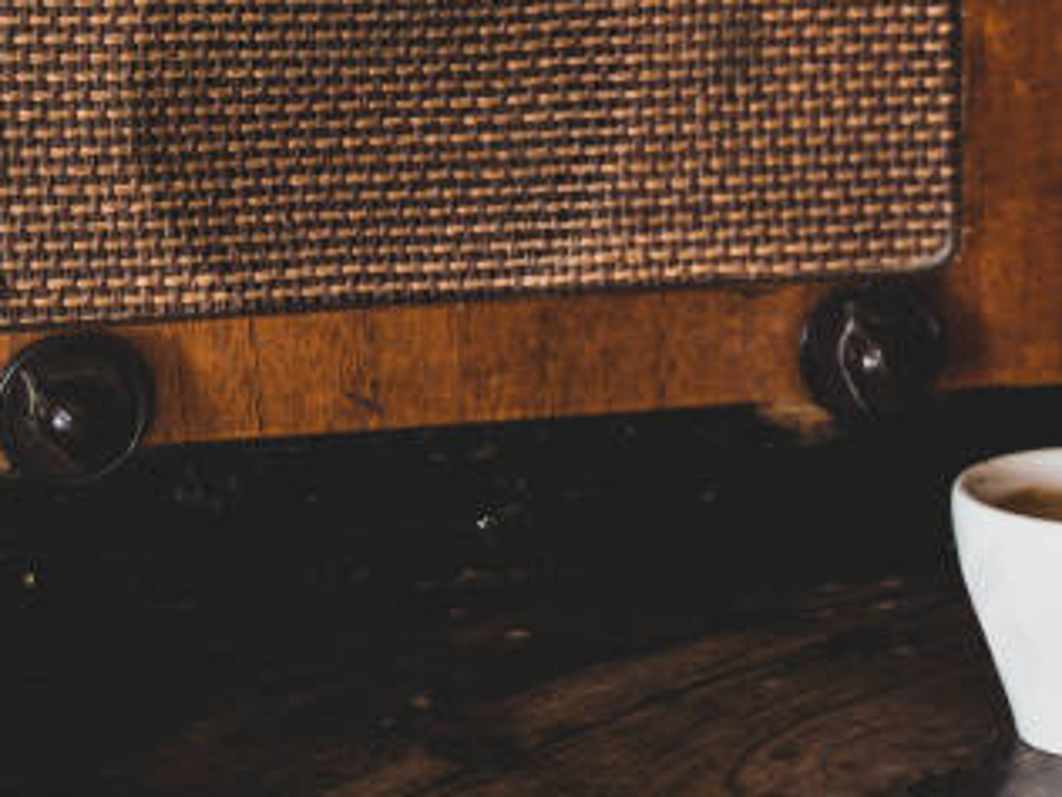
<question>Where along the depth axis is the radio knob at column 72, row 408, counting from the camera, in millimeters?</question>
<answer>841 mm</answer>
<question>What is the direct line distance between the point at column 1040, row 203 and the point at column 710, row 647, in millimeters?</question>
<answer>132 mm</answer>
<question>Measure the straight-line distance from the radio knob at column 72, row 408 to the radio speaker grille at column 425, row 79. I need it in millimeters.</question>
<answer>110 mm</answer>
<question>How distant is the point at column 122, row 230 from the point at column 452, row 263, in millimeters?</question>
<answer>76 mm</answer>
